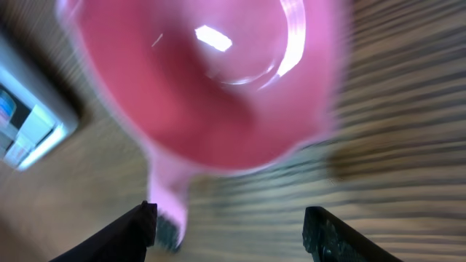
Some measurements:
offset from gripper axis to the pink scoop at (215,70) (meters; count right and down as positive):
-0.006, -0.054
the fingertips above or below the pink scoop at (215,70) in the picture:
below
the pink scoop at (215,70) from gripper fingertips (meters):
0.059
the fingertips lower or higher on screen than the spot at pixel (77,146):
lower
